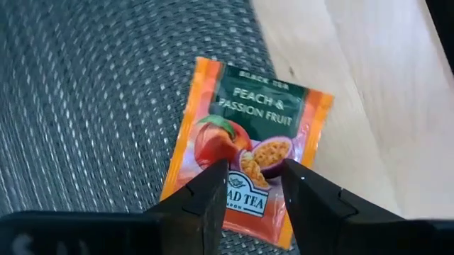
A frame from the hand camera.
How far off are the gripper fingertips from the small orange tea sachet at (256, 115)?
Around 1in to the small orange tea sachet at (256, 115).
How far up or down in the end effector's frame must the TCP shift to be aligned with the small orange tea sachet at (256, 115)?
The up/down offset of the small orange tea sachet at (256, 115) from the tool axis, in the gripper's own frame, is 1in up.
